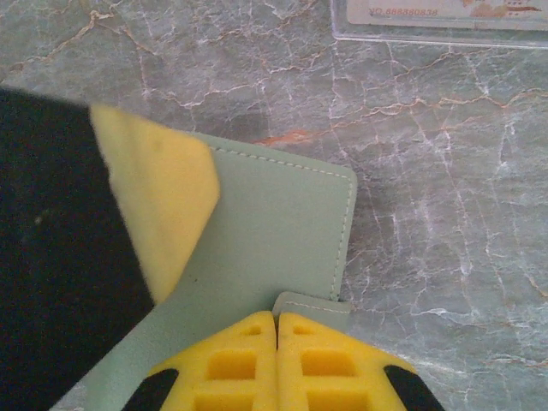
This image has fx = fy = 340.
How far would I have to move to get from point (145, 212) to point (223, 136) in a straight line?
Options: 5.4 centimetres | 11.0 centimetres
11.0 centimetres
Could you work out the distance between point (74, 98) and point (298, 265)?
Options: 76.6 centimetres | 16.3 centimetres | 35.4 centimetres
16.3 centimetres
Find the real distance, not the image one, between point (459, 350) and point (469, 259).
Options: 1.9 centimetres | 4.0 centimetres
4.0 centimetres
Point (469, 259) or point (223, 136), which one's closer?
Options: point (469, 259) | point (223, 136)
point (469, 259)
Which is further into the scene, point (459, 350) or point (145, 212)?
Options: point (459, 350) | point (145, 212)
point (459, 350)
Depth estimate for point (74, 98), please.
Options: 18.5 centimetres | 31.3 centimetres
18.5 centimetres
